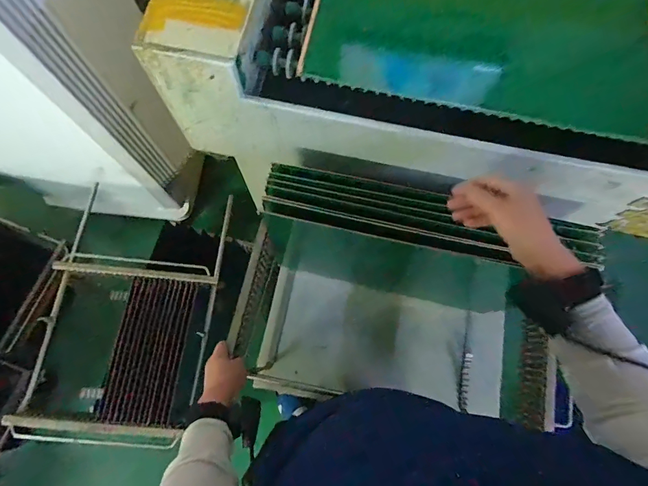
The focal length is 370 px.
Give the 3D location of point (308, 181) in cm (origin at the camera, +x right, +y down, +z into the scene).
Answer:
(-2.8, -10.6, 64.5)

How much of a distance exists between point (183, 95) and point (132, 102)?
60.6cm

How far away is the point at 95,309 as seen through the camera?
3.868ft

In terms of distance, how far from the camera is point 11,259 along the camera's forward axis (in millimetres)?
1375

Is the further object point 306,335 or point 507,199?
point 306,335

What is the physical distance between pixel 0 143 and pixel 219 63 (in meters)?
1.212

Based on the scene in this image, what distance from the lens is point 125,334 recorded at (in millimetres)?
934

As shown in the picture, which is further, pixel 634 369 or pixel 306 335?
pixel 306 335

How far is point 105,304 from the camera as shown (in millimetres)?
1200

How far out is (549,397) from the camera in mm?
668

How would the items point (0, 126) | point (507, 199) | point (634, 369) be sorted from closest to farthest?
point (634, 369) → point (507, 199) → point (0, 126)

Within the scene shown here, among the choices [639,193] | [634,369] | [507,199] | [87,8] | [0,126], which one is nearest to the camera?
[634,369]

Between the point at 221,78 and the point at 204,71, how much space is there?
2.5 centimetres

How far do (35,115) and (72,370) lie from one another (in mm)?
886

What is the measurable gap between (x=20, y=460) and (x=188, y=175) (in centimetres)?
118.8

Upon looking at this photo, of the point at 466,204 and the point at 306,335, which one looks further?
the point at 306,335

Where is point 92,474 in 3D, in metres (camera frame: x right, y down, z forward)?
(-0.905, 0.905, 1.456)

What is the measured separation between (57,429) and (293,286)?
0.632m

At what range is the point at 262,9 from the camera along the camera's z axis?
1.993 feet

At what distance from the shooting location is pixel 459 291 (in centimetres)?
97.2

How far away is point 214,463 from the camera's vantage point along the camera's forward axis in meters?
0.434

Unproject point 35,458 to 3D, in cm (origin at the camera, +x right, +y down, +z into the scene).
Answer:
(-105.6, 79.0, 136.4)

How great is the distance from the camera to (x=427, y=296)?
3.293 ft
